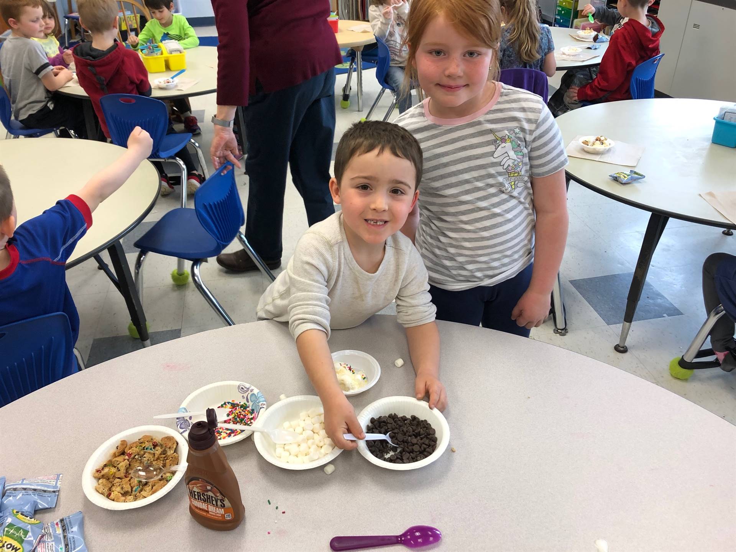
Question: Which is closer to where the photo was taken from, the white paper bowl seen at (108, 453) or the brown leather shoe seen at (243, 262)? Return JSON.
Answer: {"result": "white paper bowl"}

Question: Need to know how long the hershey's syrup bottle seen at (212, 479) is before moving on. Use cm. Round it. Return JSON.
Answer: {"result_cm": 16}

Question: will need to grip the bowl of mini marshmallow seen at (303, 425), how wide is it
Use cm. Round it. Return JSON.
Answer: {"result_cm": 13}

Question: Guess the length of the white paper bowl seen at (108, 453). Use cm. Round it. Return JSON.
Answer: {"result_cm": 17}

